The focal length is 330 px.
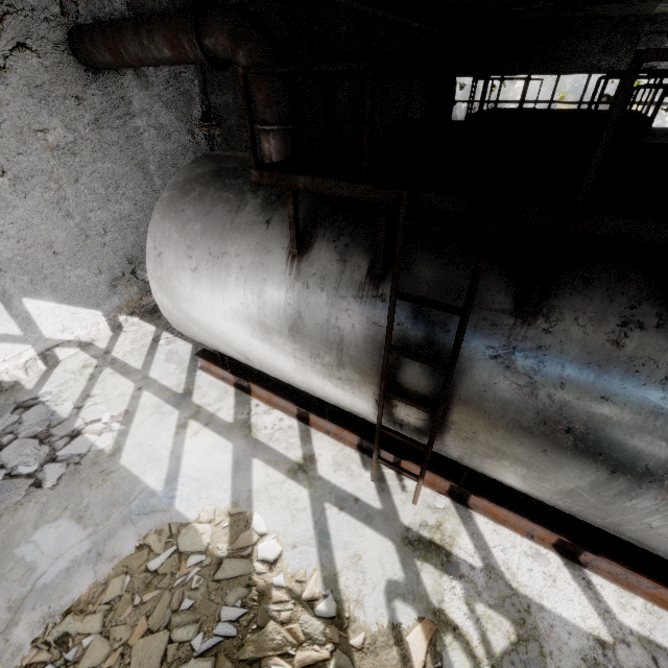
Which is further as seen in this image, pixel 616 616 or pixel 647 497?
pixel 616 616

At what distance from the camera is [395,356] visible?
11.2 ft

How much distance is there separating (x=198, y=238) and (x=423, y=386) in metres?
3.50

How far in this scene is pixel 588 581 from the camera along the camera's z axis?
3.85 metres

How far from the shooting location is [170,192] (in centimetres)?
495

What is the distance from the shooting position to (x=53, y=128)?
5832 millimetres

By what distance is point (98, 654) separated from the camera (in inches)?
131

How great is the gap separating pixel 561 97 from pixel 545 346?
90.9 ft

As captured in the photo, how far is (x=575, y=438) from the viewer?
9.15ft

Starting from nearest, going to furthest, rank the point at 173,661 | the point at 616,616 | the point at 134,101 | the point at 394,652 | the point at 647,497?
the point at 647,497 → the point at 173,661 → the point at 394,652 → the point at 616,616 → the point at 134,101

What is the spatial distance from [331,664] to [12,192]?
8.07 m

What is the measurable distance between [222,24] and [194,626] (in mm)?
6739

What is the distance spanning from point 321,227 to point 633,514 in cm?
397

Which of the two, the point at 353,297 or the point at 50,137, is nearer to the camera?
the point at 353,297

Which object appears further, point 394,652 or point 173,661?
point 394,652

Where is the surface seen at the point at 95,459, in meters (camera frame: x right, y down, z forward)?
(-3.68, 1.94, 5.15)

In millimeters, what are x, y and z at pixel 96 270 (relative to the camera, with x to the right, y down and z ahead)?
(-5060, -1346, 7117)

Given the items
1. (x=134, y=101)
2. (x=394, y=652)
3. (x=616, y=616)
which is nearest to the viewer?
(x=394, y=652)

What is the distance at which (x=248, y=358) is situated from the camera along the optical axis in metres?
5.05

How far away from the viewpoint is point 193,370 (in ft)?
22.2

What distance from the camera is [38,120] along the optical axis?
5629 mm

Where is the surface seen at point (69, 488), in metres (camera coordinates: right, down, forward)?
(-3.79, 2.22, 4.78)

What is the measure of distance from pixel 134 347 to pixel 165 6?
697 cm
